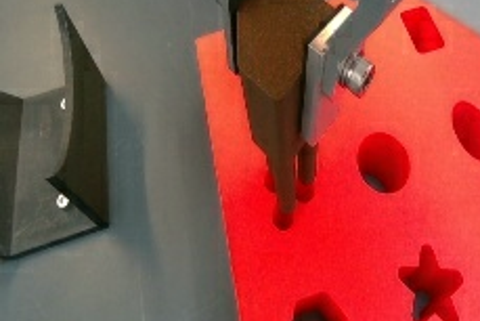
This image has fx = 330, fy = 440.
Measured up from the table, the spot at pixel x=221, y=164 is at 5 cm.
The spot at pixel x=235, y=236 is 5 cm above the table.
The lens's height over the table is 25 cm.
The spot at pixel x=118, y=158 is 0 cm above the table.
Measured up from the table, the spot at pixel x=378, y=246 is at 5 cm.
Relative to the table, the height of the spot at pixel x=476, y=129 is 4 cm.
